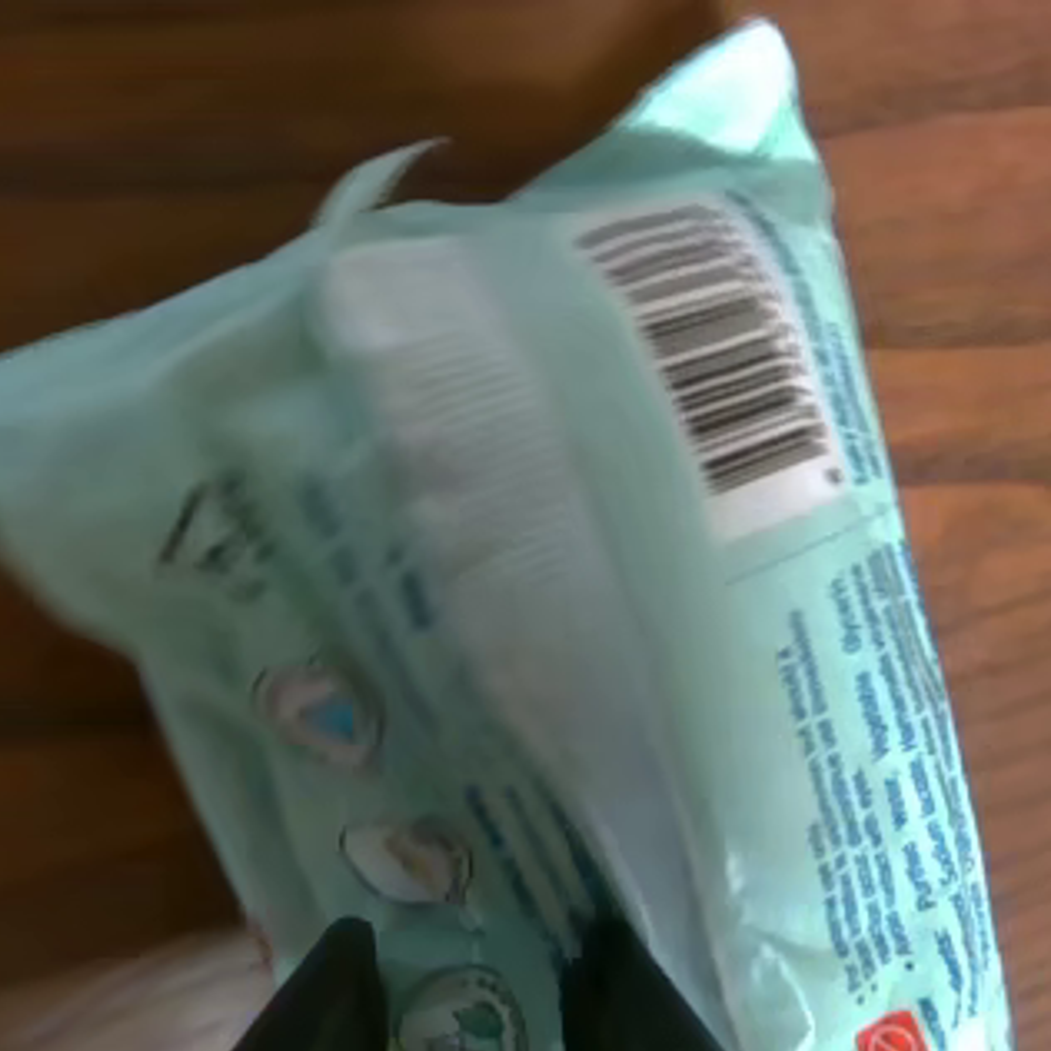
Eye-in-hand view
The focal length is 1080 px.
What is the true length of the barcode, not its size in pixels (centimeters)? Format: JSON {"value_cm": 2.7}
